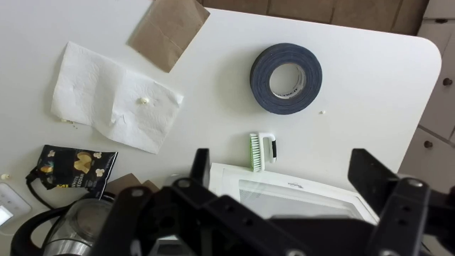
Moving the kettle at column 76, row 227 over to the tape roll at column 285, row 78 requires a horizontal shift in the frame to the right.
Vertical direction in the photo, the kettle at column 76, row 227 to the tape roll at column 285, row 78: up.
